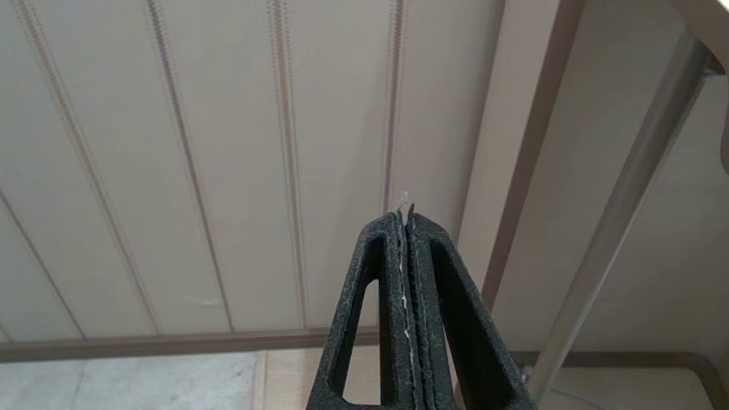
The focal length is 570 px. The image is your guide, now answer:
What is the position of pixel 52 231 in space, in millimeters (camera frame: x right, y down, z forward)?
(-421, 37, 756)

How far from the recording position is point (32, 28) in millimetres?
579

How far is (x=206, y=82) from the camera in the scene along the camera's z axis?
24.82 inches

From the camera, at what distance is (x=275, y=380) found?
89.9 centimetres

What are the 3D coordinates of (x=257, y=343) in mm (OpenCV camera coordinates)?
(-179, 235, 938)

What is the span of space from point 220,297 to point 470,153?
440 mm

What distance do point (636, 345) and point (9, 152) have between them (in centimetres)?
97.3

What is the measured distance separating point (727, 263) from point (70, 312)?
98.7 cm

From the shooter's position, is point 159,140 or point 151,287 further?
point 151,287

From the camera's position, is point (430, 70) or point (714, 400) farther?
point (714, 400)

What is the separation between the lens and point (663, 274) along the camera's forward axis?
2.701ft

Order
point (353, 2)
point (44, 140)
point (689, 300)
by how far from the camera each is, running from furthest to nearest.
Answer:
point (689, 300) → point (44, 140) → point (353, 2)

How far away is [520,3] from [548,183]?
244mm

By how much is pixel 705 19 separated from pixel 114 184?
2.136 ft

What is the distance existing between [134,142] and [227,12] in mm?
201

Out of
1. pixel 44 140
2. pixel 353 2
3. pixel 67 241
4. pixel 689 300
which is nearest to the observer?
pixel 353 2

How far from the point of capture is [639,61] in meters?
0.598

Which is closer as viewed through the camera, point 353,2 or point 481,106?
point 353,2

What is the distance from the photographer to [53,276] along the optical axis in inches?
32.09

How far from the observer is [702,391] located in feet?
3.038

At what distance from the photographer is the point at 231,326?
919 millimetres

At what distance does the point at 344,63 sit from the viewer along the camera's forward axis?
2.055 ft

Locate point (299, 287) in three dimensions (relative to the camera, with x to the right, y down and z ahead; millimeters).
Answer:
(-99, 128, 865)
